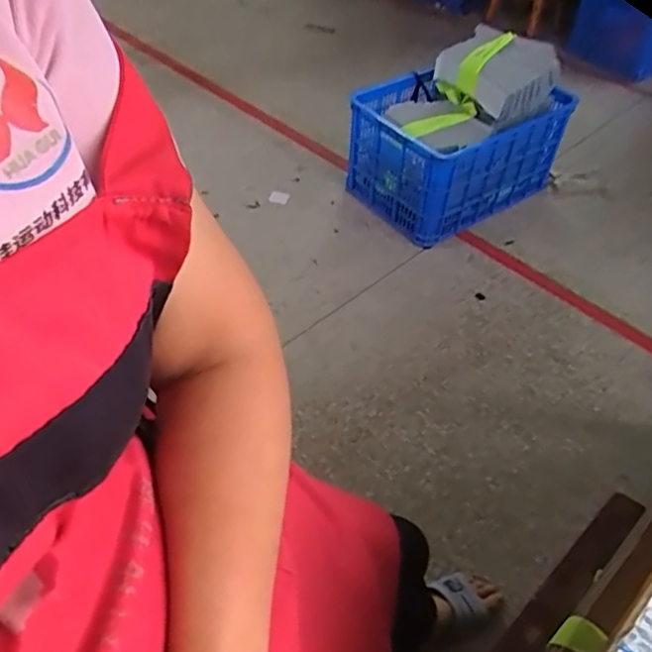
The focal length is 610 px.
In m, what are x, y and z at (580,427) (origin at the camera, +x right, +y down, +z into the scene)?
(0.590, 0.236, 1.413)

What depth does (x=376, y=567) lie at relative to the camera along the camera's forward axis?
0.57 m

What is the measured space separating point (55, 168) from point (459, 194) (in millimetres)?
1531

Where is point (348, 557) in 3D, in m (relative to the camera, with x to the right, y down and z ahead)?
(0.020, 0.209, 0.550)

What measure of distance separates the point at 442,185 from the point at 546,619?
103.8 centimetres

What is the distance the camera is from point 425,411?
1.37 metres

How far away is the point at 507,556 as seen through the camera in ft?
3.84

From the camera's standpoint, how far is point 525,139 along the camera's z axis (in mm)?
1682

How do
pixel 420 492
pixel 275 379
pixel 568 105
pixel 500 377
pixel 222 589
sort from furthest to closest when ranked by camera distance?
pixel 568 105 > pixel 500 377 > pixel 420 492 > pixel 275 379 > pixel 222 589

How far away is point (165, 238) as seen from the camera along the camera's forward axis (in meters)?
0.25

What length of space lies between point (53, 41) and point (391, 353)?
1.35 m

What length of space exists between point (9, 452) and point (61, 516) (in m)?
0.06

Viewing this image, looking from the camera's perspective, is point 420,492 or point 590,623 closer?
point 590,623

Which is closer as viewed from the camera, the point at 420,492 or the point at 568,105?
the point at 420,492

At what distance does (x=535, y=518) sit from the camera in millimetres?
1230

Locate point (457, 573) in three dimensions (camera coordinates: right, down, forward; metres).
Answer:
(0.238, 0.449, 1.106)

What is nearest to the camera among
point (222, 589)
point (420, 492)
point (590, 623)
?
point (222, 589)

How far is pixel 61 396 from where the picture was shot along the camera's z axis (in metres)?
0.20

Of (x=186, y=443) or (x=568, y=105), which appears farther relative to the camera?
(x=568, y=105)

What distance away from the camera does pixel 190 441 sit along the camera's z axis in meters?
0.32

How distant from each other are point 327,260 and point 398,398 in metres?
0.47

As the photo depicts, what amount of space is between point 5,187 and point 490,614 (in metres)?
1.09

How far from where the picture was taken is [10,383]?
185 millimetres
